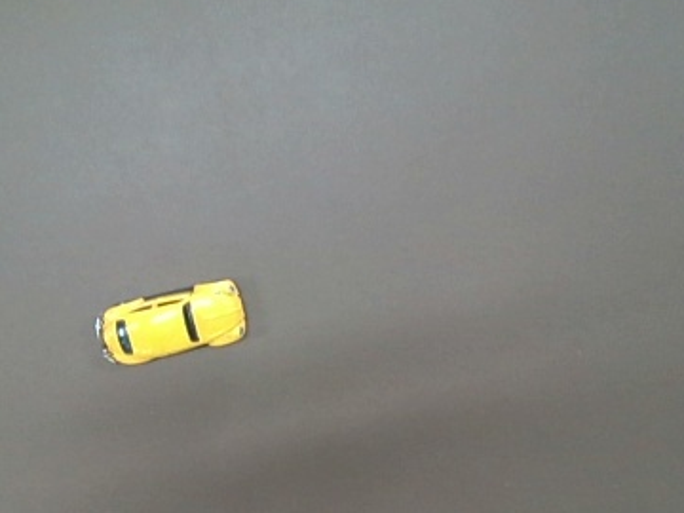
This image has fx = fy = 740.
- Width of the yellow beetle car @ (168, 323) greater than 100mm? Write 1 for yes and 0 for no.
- 0
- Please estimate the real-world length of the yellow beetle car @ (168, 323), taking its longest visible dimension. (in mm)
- Probably 110mm.
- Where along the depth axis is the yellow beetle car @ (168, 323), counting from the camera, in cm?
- That's 53.1cm.
